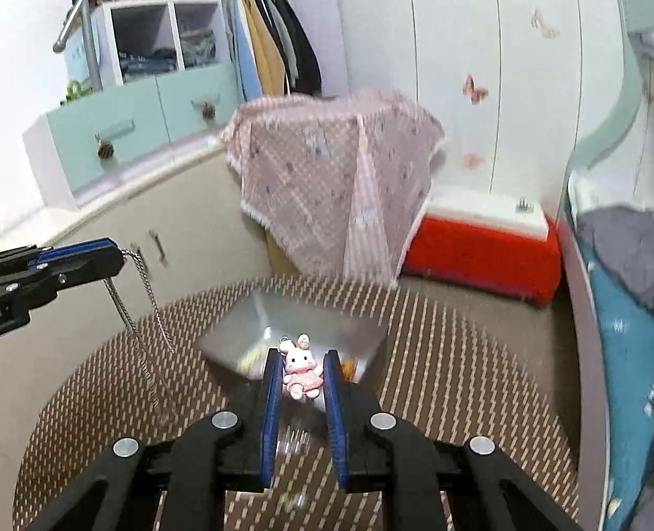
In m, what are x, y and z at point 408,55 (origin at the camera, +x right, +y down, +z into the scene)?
(0.394, -0.966, 1.236)

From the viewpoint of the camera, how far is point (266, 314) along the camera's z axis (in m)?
0.333

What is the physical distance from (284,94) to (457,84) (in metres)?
0.774

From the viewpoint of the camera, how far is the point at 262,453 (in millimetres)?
62

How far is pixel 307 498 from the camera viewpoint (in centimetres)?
20.2

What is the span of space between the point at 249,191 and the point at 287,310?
87.1 cm

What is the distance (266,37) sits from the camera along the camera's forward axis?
1.036m

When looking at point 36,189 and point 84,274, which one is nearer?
point 84,274

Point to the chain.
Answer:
(157, 316)

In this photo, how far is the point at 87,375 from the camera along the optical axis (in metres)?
0.304

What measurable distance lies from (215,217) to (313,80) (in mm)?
816

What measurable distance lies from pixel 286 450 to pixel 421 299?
0.237 metres

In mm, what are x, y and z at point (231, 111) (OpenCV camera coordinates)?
(-345, -581, 1076)

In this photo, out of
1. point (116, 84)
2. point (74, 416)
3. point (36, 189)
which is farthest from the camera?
point (36, 189)

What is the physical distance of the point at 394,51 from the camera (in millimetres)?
1248

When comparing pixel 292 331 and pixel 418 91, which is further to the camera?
pixel 418 91

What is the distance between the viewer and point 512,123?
119.9 cm

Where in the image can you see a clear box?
[292,321]

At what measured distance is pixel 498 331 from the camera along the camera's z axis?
1197 mm

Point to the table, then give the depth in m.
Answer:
(459,384), 0.278 m

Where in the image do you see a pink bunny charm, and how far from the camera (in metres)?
(301, 366), 0.128 metres
